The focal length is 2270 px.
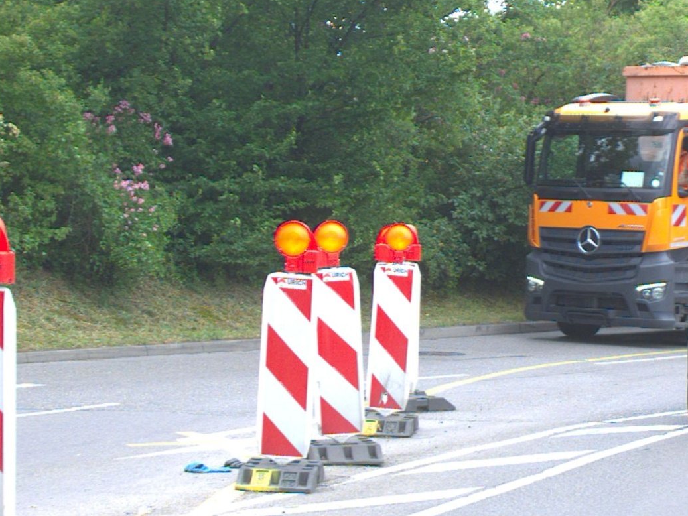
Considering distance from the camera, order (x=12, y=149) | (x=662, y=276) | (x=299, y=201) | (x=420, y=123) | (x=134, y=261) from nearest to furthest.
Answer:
(x=12, y=149) < (x=134, y=261) < (x=662, y=276) < (x=299, y=201) < (x=420, y=123)

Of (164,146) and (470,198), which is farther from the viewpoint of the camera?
(470,198)

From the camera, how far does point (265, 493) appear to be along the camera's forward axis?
1233cm

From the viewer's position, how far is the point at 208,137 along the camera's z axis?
30.6m

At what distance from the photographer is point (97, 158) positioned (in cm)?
2626

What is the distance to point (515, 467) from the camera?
45.3 ft

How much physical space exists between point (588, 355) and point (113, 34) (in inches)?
269

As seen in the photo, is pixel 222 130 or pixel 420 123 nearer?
pixel 222 130

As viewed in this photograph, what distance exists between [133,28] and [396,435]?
1282 cm

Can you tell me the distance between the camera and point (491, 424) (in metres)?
16.7

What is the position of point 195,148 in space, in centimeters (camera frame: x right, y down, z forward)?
(-194, -143, 2980)

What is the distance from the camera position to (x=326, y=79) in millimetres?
30474

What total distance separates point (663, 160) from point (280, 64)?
549cm

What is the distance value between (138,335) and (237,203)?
532 centimetres

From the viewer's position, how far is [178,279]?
29.7 metres

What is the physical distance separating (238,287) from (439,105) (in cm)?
735

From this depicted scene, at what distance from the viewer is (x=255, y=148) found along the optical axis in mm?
30254

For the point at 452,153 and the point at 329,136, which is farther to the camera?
the point at 452,153

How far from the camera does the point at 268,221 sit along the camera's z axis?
30.8 m

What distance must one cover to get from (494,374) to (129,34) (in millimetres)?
7232

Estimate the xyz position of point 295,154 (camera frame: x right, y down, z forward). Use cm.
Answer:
(-65, -141, 3092)

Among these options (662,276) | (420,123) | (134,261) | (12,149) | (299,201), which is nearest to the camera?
(12,149)

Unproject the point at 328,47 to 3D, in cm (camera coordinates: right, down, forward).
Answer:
(-21, -283, 3083)
